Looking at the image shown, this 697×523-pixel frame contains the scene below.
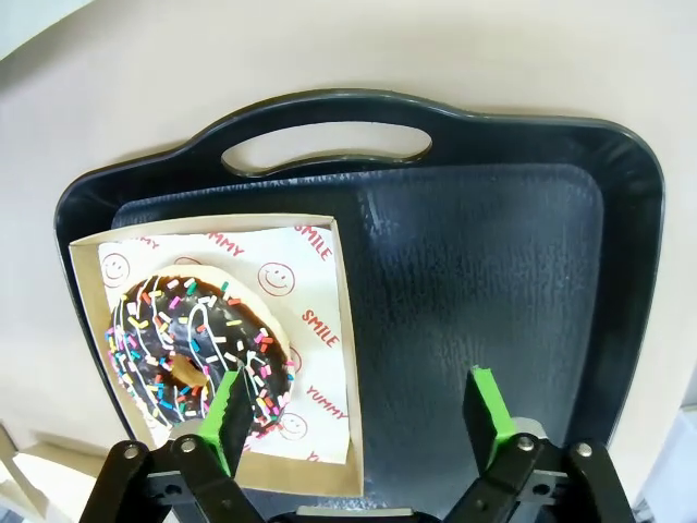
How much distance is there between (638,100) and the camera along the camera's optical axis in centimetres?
13.8

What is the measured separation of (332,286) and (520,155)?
9.4 centimetres

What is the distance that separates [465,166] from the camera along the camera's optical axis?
0.157 m

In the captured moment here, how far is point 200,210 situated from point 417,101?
0.111 meters

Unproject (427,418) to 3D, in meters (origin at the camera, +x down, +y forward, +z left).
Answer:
(0.082, 0.204, -0.043)

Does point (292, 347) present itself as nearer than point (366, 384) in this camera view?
Yes

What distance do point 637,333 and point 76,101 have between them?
12.26 inches

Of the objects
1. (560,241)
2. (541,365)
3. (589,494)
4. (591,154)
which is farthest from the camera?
(541,365)

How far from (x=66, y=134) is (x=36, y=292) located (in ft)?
0.387

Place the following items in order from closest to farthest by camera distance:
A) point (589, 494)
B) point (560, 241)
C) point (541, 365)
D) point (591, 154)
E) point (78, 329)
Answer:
point (589, 494) → point (591, 154) → point (560, 241) → point (541, 365) → point (78, 329)

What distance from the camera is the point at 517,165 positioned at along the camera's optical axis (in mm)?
154

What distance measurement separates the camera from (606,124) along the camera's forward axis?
123mm

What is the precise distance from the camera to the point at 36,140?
0.177 metres

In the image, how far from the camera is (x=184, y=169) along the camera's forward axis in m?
0.155

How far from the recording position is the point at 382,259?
17.5cm

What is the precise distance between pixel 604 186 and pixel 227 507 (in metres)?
0.184

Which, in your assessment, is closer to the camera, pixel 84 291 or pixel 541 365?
pixel 84 291

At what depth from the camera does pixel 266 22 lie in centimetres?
14.8

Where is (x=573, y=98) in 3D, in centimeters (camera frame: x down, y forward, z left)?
(-7.6, 14.3, -9.9)

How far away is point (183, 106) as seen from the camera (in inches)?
6.48

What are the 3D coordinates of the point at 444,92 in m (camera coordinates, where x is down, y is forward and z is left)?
(-0.074, 0.151, -0.040)

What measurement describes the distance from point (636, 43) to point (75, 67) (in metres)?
0.289
